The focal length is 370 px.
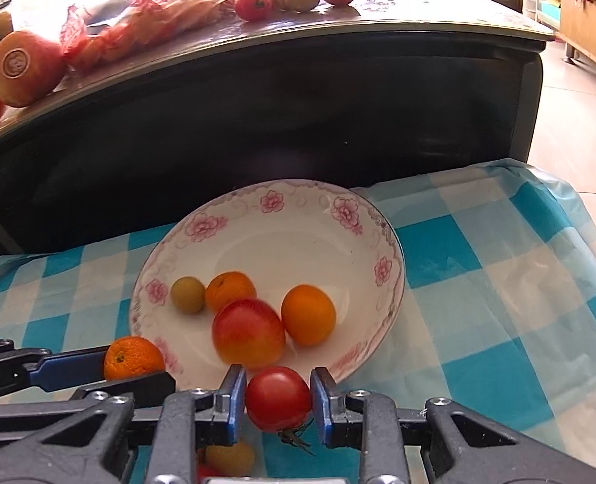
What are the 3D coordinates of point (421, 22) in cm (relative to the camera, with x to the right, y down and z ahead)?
(8.1, -14.5, 20.3)

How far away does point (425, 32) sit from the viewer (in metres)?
0.21

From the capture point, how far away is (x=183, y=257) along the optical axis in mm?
273

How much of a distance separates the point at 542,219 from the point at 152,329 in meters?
0.29

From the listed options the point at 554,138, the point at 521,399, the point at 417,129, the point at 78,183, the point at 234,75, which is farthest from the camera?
the point at 554,138

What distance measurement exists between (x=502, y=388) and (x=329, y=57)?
0.24 meters

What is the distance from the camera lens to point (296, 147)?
289 mm

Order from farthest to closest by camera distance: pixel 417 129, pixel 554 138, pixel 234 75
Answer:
pixel 554 138
pixel 417 129
pixel 234 75

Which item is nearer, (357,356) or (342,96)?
(357,356)

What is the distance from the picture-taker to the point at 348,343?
203mm

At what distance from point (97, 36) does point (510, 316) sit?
0.39 metres

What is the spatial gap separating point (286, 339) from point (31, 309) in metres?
0.26

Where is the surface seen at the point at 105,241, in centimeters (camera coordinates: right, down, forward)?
(-18.9, -0.4, 33.3)

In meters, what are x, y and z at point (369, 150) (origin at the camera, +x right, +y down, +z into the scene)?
(0.058, -0.075, 0.293)

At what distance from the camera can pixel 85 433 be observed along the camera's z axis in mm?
68

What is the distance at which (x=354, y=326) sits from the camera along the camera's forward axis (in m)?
0.21

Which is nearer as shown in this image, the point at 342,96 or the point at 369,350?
the point at 369,350

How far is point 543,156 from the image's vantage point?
76.3 centimetres

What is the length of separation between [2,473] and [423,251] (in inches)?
10.21

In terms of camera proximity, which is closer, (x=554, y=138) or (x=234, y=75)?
(x=234, y=75)

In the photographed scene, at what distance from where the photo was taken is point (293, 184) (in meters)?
0.28

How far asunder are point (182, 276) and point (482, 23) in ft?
0.94

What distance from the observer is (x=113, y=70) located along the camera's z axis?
0.26m
